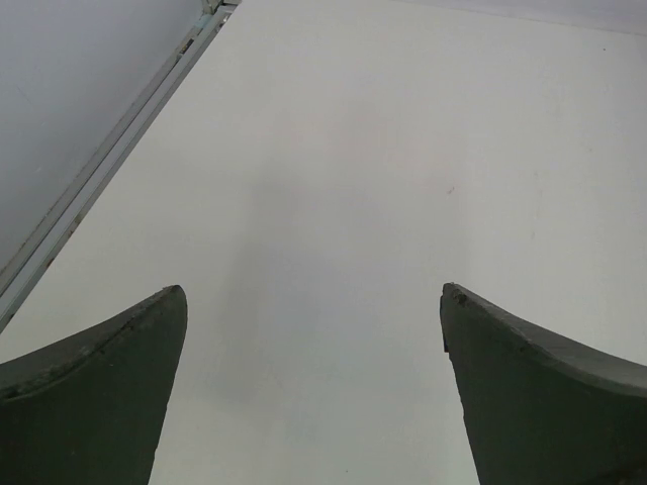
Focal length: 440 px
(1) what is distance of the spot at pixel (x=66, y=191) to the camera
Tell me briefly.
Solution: It's about 35.3 centimeters away.
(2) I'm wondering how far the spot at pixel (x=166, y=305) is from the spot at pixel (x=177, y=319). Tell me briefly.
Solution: They're about 1.2 centimeters apart.
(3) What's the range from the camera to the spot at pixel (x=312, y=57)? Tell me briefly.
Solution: Close to 40.6 centimeters.
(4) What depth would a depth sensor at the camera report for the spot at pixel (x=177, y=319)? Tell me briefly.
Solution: 13.7 centimeters or so.
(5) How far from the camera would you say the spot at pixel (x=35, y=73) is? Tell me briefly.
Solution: 31.2 centimeters or so.
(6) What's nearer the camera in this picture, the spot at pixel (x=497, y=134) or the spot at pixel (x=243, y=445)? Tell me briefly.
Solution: The nearer one is the spot at pixel (x=243, y=445).
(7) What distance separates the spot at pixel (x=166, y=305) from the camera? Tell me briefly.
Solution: Looks like 12.7 centimeters.
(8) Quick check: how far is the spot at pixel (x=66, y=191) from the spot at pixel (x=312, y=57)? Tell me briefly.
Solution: The distance is about 24.7 centimeters.
